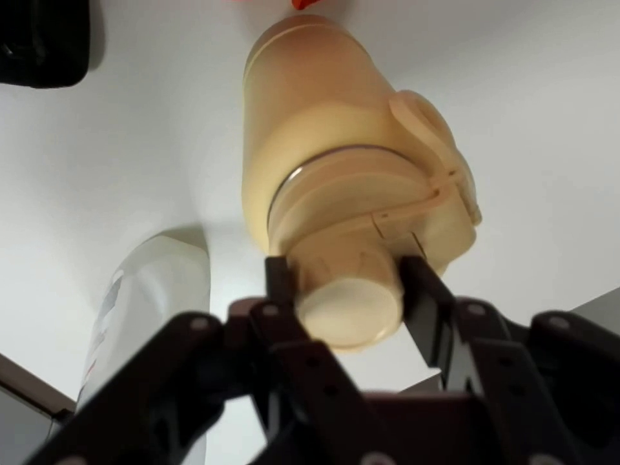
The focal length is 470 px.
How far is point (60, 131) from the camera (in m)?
0.412
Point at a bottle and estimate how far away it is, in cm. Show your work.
Pixel: (313, 110)
Endpoints: (248, 229), (441, 116)
Span in pixels = sqrt((441 - 248)^2 + (229 - 116)^2) = 224 px
Real span: about 9.2 cm
Depth = focal length * real span / span in pixels = 470 * 9.2 / 224 = 19.3 cm
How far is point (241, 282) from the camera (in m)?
0.531
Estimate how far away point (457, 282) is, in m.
0.569
